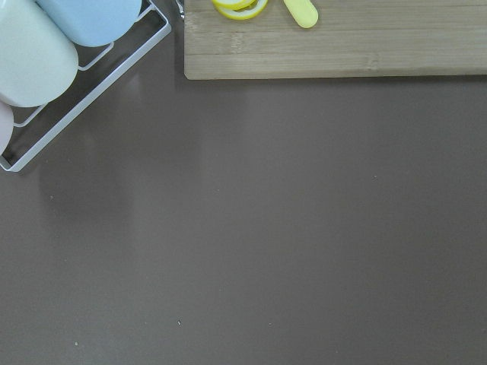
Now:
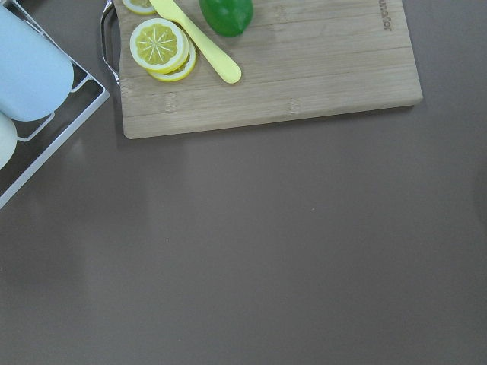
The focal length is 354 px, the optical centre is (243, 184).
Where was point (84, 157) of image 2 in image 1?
[140, 94]
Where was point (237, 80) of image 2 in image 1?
[312, 25]
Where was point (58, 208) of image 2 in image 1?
[110, 144]
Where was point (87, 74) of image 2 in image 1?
[151, 4]
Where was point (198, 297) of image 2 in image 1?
[244, 251]
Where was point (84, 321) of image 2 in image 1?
[129, 259]
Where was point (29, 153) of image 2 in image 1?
[85, 84]
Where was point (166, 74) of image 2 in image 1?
[235, 10]
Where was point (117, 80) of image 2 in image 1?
[182, 13]
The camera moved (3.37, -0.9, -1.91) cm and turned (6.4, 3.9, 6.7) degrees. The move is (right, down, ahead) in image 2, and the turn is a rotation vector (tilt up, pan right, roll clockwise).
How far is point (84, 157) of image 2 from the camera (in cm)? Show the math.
Same point in image 1: (140, 94)
Lens distortion: small
Without the rotation = (140, 94) rotated by (-6.4, -3.9, -6.7) degrees = (108, 147)
Disparity in x = 108 − 84 = 24 px
Pixels from centre = 108 − 243 = -135 px
Depth = (focal length × move right − pixels from centre × move ahead) / disparity = (354 × 3.37 − (-135) × (-1.91)) / 24 = (1192.98 − 257.85) / 24 = 935.13 / 24 = 39.0 cm
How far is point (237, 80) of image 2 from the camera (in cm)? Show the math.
Same point in image 1: (312, 25)
Lens distortion: small
Without the rotation = (312, 25) rotated by (-6.4, -3.9, -6.7) degrees = (269, 66)
Disparity in x = 269 − 237 = 32 px
Pixels from centre = 269 − 243 = 26 px
Depth = (focal length × move right − pixels from centre × move ahead) / disparity = (354 × 3.37 − 26 × (-1.91)) / 32 = (1192.98 − (-49.66)) / 32 = 1242.64 / 32 = 38.8 cm
